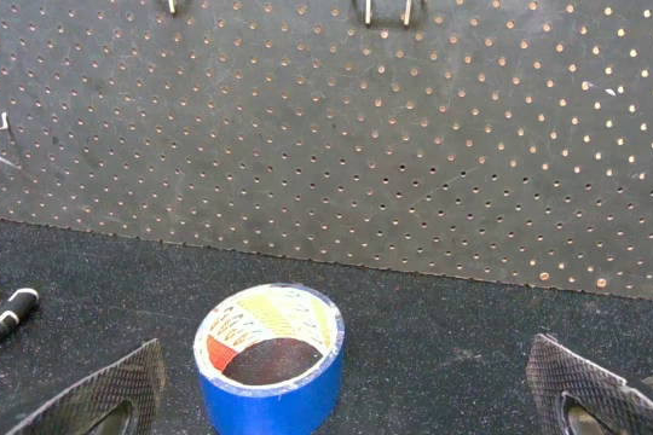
forward reach from fingertips to the pegboard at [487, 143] ... 238 mm
left/right shift for the pegboard ... 108 mm right
sensor-to-tape roll distance ... 299 mm
the tape roll side-to-side offset relative to the gripper ... 61 mm left
